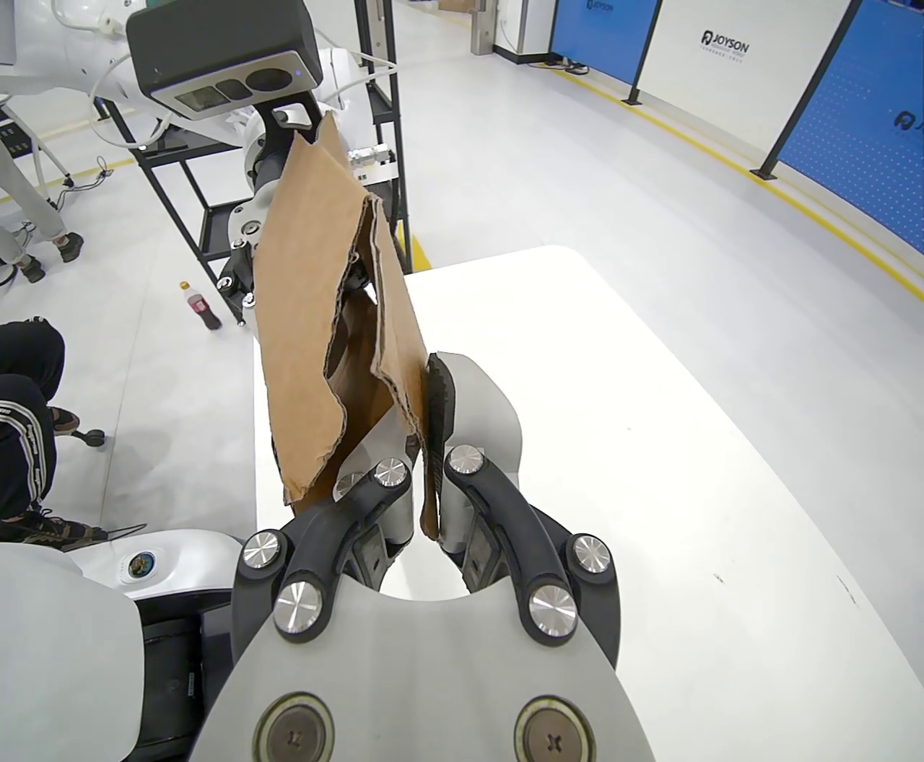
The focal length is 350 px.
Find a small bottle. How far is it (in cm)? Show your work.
Location: (193, 297)
Opposite edges: (182, 281), (216, 329)
Size in pixels = sqrt((216 - 182)^2 + (329 - 281)^2) = 59 px
True size ≈ 24.7 cm
Depth = focal length * true size / size in pixels = 350 * 24.7 / 59 = 146.5 cm
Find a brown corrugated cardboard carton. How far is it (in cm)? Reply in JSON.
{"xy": [357, 377], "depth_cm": 11.9}
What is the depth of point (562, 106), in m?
2.788
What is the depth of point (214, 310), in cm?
160.2
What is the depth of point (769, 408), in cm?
118.9
